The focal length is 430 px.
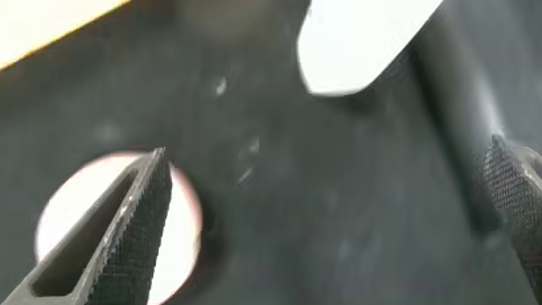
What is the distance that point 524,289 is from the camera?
0.765 feet

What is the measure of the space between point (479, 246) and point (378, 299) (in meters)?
0.068

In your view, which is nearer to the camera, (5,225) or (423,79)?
(5,225)

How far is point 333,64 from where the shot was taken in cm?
20.7

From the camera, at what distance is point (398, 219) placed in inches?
9.17

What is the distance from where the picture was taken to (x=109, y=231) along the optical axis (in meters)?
0.091

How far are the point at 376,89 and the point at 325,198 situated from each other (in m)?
0.072

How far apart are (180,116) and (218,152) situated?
0.028m

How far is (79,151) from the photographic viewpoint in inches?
8.80

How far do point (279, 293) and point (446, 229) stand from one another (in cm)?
10.1

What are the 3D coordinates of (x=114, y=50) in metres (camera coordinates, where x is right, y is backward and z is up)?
(-0.084, -0.237, 0.055)

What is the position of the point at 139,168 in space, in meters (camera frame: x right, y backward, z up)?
(-0.033, -0.110, -0.004)

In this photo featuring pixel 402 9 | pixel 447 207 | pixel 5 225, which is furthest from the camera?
pixel 447 207

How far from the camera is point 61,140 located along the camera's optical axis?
224 millimetres

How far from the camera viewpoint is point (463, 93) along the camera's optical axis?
255 millimetres

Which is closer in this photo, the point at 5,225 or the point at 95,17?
the point at 5,225

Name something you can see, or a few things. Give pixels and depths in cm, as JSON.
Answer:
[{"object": "bottle", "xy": [374, 9], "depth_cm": 15.2}, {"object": "case", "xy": [473, 107], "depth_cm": 25.3}]

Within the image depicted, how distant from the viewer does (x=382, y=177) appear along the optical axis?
23.7cm
